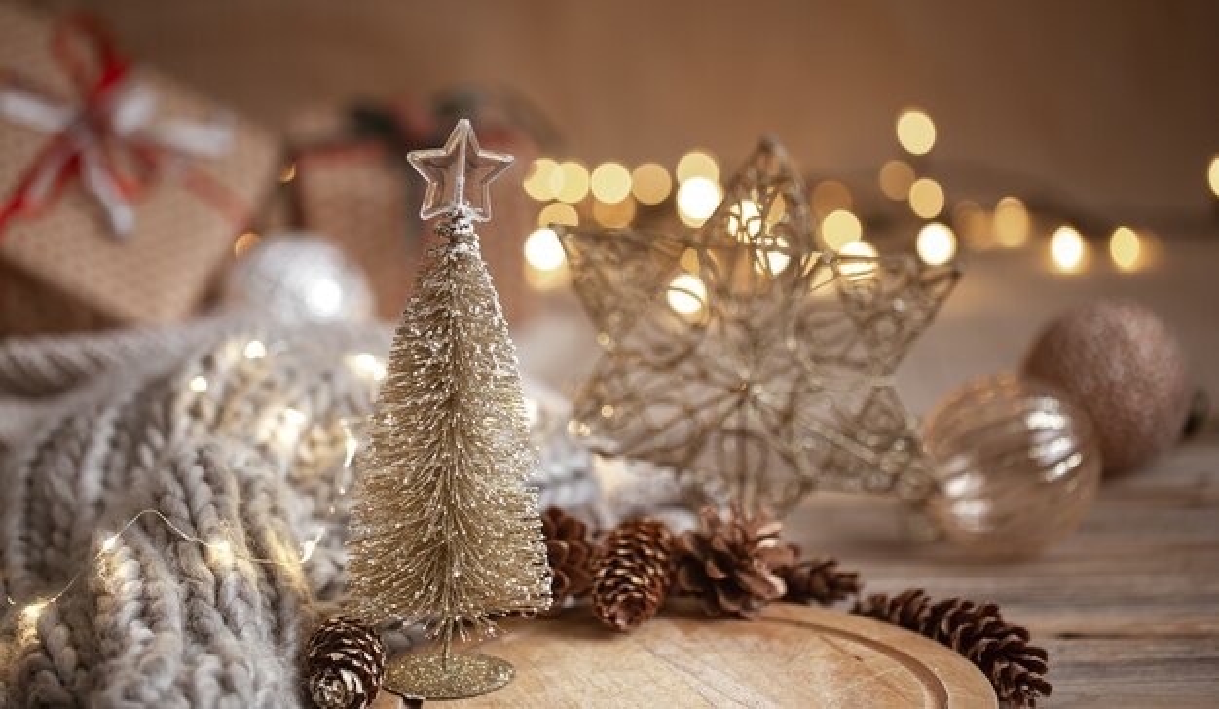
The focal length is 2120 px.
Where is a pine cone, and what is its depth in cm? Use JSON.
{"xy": [733, 563], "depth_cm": 78.7}
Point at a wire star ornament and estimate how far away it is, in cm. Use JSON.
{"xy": [754, 347], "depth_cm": 88.3}
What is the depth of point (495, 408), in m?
0.707
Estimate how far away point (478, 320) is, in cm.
70.4
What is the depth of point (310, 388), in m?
0.863
